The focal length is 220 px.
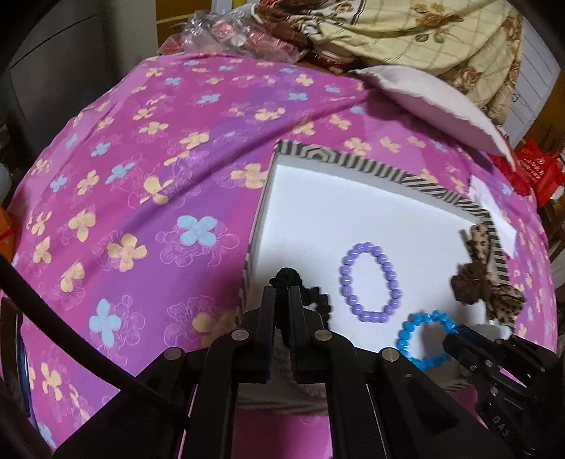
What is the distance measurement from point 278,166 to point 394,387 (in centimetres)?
22.5

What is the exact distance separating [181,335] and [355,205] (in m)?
0.21

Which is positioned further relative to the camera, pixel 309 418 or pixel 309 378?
pixel 309 418

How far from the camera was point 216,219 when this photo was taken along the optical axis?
196mm

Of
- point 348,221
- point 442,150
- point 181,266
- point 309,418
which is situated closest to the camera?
point 309,418

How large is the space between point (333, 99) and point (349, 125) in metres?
0.08

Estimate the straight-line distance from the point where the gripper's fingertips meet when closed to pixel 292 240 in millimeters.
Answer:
70

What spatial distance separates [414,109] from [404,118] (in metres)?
0.04

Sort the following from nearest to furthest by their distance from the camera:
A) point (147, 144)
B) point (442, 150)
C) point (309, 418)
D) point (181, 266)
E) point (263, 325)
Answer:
point (263, 325) < point (309, 418) < point (181, 266) < point (147, 144) < point (442, 150)

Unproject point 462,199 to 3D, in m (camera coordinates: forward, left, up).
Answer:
(0.219, -0.246, 0.052)

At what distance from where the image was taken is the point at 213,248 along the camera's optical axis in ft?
0.60

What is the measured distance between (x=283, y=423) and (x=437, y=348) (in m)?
0.16

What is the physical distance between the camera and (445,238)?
0.22m

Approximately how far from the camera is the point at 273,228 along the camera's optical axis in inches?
7.69

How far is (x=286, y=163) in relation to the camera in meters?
0.23

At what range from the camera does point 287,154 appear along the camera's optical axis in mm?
219

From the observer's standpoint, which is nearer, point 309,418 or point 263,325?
point 263,325

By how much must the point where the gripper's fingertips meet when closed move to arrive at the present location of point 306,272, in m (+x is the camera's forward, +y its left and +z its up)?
(0.049, -0.020, 0.005)

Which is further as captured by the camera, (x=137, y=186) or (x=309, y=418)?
(x=137, y=186)

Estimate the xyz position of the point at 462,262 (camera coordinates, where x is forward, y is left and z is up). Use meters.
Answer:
(0.210, -0.234, -0.033)

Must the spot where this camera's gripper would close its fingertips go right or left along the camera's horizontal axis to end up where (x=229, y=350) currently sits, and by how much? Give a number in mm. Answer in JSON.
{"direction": "left", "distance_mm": 19}

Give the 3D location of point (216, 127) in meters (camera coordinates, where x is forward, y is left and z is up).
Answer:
(0.261, 0.090, 0.149)

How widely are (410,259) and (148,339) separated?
258 mm

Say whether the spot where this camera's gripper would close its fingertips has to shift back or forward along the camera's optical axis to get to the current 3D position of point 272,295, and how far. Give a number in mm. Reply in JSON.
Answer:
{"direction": "back", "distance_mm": 19}

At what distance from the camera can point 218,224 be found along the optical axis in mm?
194

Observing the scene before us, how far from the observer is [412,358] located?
5.83 inches

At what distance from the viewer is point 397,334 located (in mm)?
162
